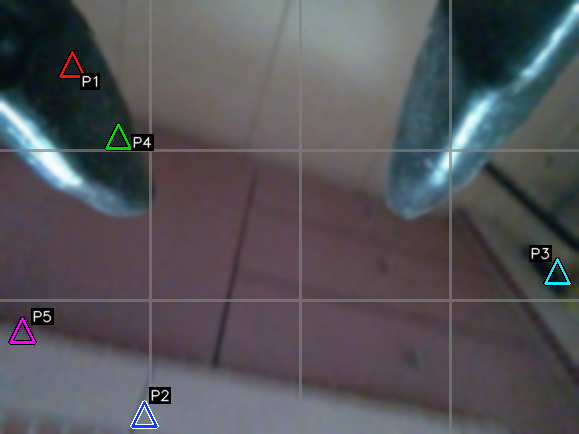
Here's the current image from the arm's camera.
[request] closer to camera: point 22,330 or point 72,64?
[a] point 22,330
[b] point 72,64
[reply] [b] point 72,64
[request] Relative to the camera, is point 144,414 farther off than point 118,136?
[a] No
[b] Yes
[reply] [b] Yes
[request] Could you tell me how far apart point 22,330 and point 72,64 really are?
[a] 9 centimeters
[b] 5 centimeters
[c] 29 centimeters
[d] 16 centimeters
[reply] [c] 29 centimeters
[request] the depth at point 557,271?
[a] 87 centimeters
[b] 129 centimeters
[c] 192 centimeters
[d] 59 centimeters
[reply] [a] 87 centimeters
